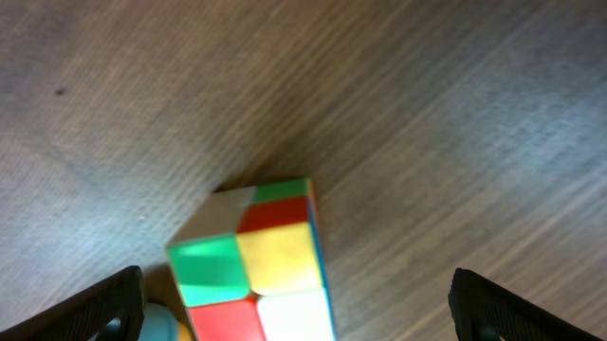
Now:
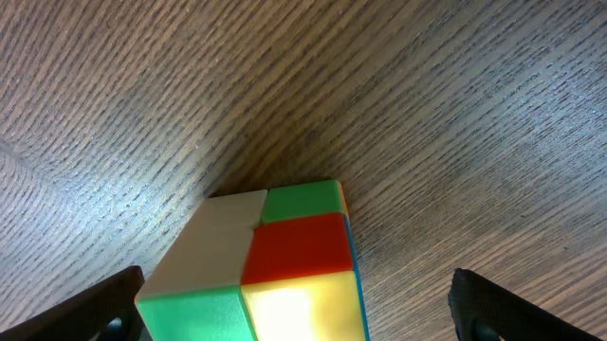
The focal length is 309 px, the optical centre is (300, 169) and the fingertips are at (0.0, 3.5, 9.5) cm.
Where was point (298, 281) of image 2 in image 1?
[273, 229]
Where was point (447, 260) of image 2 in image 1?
[396, 242]
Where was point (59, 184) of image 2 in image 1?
[96, 184]
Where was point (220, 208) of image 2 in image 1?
[222, 198]
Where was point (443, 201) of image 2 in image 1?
[389, 194]
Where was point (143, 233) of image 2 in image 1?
[159, 223]
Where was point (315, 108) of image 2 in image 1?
[290, 125]
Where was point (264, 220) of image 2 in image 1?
[253, 202]
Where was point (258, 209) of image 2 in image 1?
[250, 197]
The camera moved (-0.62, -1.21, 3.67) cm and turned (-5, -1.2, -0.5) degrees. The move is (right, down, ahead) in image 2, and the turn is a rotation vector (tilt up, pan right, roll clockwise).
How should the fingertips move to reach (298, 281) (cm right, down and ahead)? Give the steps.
Match in image 1: (273, 229)
Lens distortion: small
With the camera's turn undone = (273, 229) rotated by (5, 1.2, 0.5) degrees = (279, 201)
Disparity in y = 201 - 281 = -80 px
Pixels from centre = 201 - 169 = 32 px
Depth = (focal length * move down - pixels from centre * move ahead) / disparity = (309 * (-1.21) - 32 * 3.67) / (-80) = (-373.89 - 117.44) / (-80) = -491.33 / (-80) = 6.1 cm
Right of the camera = (x - centre x) * depth / focal length = (298 - 300) * 6.1 / 309 = 0.0 cm
Down from the camera = (y - centre y) * depth / focal length = (281 - 169) * 6.1 / 309 = 2.2 cm
From the fingertips = (right, down, depth) - fingertips = (0.0, 2.2, 6.1) - (0.0, 3.5, 9.5) = (0.0, -1.3, -3.4) cm
If I closed now, would that point be between the fingertips? no
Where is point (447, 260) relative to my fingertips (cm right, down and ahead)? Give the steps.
Match in image 1: (396, 242)
Lens distortion: small
With the camera's turn undone = (396, 242) rotated by (5, 1.2, 0.5) degrees = (401, 215)
Disparity in x = 401 - 447 = -46 px
Pixels from centre = 401 - 300 = 101 px
Depth = (focal length * move right - pixels from centre * move ahead) / disparity = (309 * (-0.62) - 101 * 3.67) / (-46) = (-191.58 - 370.67) / (-46) = -562.25 / (-46) = 12.2 cm
Right of the camera = (x - centre x) * depth / focal length = (447 - 300) * 12.2 / 309 = 5.8 cm
Down from the camera = (y - centre y) * depth / focal length = (260 - 169) * 12.2 / 309 = 3.6 cm
From the fingertips = (right, down, depth) - fingertips = (5.8, 3.6, 12.2) - (0.0, 3.5, 9.5) = (5.8, 0.1, 2.7) cm
If I closed now, would that point be between the fingertips? no
